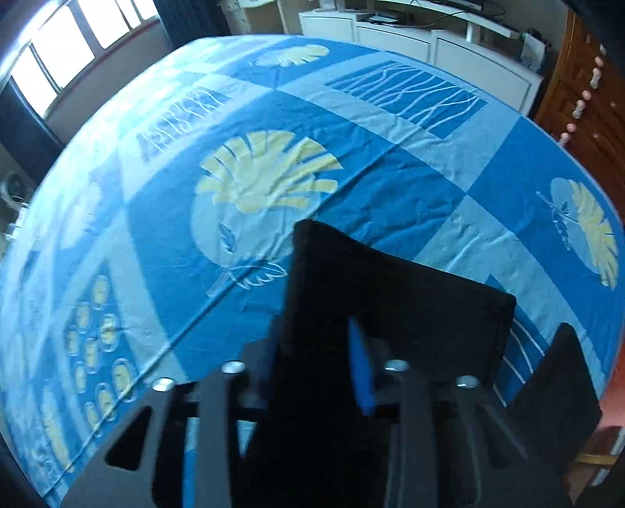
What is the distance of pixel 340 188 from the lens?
0.171 metres

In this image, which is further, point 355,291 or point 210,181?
point 210,181

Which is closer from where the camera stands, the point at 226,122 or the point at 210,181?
the point at 210,181

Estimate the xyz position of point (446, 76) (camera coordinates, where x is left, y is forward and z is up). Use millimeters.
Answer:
(-201, 243, 286)

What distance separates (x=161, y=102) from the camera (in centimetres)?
34.6

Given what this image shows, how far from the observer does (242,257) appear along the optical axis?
0.526 feet

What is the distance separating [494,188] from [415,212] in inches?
3.44

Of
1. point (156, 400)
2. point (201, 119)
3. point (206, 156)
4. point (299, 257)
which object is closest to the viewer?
point (156, 400)

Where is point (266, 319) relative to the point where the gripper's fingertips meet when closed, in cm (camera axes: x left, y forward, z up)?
(3.2, 1.2, 0.1)

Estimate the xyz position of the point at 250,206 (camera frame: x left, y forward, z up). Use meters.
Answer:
(0.050, 0.177, 0.043)

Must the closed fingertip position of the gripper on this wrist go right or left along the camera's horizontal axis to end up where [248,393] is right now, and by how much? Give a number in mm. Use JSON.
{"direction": "left", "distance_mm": 23}

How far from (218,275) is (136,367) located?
0.109 meters

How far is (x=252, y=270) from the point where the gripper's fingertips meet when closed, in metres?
0.059

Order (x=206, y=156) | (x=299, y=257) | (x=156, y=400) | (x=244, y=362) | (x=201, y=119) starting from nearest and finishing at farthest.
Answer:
(x=156, y=400)
(x=244, y=362)
(x=299, y=257)
(x=206, y=156)
(x=201, y=119)

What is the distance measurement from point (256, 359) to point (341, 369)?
4.5 cm

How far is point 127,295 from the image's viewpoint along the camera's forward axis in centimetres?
16.6

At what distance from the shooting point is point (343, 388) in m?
0.104

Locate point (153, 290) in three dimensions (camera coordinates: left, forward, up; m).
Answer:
(0.133, 0.162, -0.023)

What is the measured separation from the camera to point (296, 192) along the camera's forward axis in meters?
0.175

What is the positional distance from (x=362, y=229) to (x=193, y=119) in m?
0.292

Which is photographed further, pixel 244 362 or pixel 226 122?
pixel 226 122

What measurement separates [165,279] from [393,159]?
8.26 inches

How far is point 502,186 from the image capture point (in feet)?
0.507

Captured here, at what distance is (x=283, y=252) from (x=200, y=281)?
6.5 cm

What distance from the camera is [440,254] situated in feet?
0.464

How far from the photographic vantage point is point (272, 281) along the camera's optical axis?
0.494 ft

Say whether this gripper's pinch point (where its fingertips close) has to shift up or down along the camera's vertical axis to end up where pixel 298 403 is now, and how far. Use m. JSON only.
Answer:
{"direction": "down", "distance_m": 0.027}
